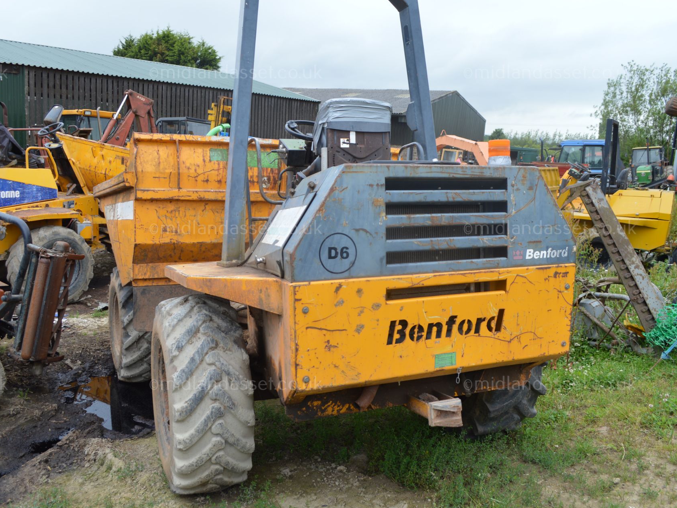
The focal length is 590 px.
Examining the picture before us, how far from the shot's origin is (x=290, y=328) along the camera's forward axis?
2.63 meters

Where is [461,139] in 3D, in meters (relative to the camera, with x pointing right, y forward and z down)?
(3.52, 17.00, -3.26)

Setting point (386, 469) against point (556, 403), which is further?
point (556, 403)

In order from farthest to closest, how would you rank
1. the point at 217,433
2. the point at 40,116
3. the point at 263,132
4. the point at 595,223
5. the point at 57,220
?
the point at 263,132, the point at 40,116, the point at 57,220, the point at 595,223, the point at 217,433

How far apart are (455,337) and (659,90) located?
1175 inches

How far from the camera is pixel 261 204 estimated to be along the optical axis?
4639 mm

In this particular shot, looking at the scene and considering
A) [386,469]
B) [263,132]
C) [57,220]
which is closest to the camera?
[386,469]

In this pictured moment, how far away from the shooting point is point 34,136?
1347 cm

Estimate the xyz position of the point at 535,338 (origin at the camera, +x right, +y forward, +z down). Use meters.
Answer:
(1.01, 3.09, 0.43)

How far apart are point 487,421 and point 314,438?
3.73 ft

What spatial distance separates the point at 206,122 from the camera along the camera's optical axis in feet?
41.1

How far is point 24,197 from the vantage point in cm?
805

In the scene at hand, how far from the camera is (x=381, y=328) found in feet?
9.07

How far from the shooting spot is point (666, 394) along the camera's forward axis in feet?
14.7

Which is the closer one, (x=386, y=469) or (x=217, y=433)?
(x=217, y=433)

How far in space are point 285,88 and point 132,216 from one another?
119 feet

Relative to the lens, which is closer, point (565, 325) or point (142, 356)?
point (565, 325)

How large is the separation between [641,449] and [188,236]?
11.0 ft

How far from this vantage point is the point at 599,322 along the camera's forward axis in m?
5.68

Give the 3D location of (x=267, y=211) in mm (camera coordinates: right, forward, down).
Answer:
(-563, 4679, -336)

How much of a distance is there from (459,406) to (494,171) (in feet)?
3.89

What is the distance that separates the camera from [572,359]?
5.55 m

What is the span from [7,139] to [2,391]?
560cm
